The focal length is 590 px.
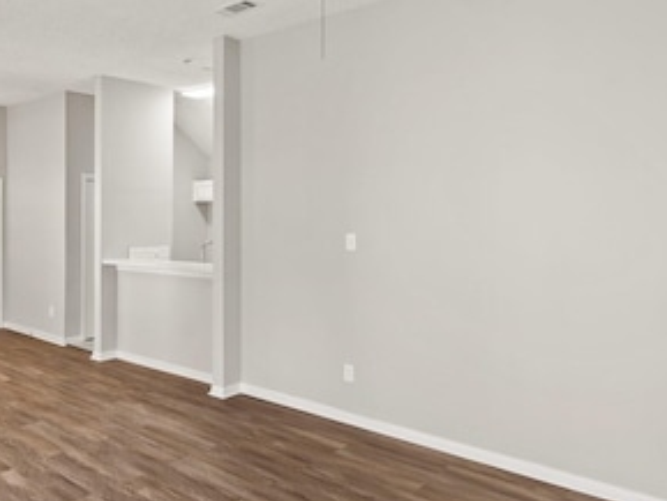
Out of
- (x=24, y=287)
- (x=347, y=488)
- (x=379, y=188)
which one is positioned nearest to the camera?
(x=347, y=488)

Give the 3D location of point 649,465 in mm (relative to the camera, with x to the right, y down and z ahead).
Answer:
(1504, 1066, 3537)

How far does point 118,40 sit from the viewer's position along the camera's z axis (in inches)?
176

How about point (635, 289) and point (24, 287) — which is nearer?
point (635, 289)

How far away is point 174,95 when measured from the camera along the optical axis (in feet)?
21.7

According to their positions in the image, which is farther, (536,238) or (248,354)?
(248,354)

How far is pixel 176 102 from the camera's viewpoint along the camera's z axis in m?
6.91

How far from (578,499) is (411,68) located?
264 cm

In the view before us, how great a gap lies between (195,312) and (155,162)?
6.50 feet

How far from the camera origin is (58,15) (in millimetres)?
3781

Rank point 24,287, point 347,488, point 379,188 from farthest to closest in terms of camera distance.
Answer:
1. point 24,287
2. point 379,188
3. point 347,488

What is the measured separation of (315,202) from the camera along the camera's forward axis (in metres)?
4.51

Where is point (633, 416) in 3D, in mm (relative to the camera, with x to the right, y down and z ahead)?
(1446, 832, 3549)

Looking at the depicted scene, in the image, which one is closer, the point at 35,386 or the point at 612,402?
the point at 612,402

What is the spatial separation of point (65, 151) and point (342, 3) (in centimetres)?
379

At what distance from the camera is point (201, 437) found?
3.95 m

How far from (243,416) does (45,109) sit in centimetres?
447

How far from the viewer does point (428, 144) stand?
4.04 m

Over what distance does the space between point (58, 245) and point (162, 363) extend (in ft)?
6.59

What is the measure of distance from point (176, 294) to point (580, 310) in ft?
10.8

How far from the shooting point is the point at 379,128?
4216 millimetres

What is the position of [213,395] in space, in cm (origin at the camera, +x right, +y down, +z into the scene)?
(-103, 119, 484)

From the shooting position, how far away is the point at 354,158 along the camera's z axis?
432cm
